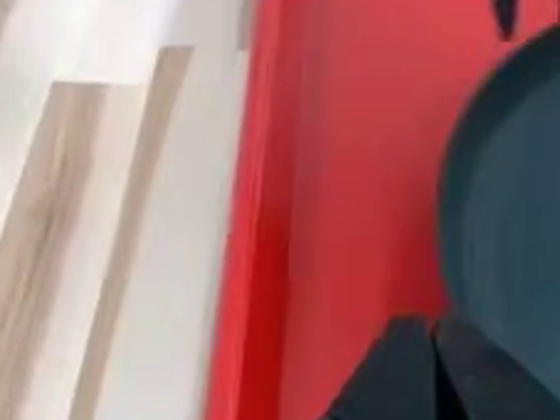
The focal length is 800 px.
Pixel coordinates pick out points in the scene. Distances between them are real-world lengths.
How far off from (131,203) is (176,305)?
50 millimetres

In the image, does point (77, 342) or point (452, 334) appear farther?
point (77, 342)

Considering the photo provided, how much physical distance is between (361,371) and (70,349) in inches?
8.65

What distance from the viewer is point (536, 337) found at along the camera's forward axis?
0.265 meters

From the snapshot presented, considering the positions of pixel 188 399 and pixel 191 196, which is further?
pixel 191 196

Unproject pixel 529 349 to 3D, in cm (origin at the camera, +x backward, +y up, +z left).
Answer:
(-26.2, -4.7, -8.3)

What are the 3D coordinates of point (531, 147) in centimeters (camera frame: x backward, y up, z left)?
(-29.9, 2.4, -9.6)

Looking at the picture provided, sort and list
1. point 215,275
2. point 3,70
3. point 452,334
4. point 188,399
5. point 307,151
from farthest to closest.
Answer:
1. point 3,70
2. point 307,151
3. point 215,275
4. point 188,399
5. point 452,334

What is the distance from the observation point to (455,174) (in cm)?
28.6

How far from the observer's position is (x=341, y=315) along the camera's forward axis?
11.39 inches

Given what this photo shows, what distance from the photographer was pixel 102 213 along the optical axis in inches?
12.55

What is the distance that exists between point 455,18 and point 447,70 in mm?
34

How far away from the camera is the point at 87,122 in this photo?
0.346 m

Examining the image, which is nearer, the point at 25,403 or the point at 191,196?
the point at 25,403

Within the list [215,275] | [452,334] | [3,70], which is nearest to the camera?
[452,334]

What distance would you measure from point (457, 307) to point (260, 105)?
0.115 m

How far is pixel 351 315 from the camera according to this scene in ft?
0.949

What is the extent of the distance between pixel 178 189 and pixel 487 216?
0.400ft

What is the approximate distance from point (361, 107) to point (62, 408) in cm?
17.0

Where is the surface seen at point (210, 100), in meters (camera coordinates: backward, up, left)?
(-0.351, 0.047, 0.029)

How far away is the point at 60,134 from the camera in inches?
13.49

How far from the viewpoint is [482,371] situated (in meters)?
0.084

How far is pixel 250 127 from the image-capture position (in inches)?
12.28
